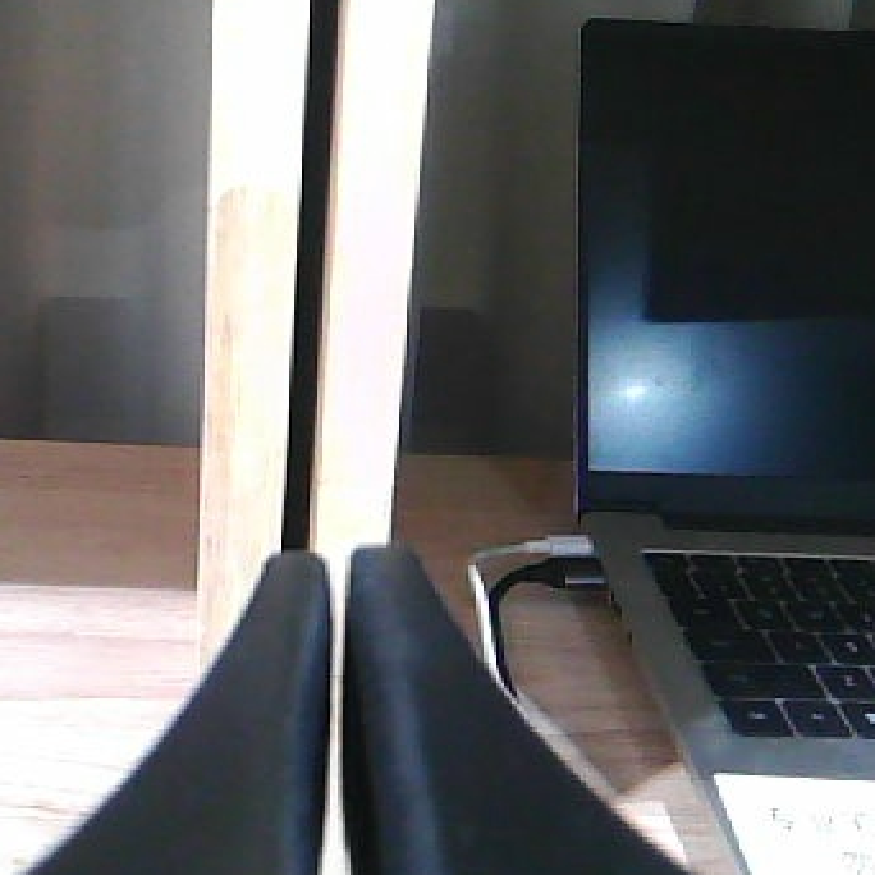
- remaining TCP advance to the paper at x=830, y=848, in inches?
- 6.7 inches
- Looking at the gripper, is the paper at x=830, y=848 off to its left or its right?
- right
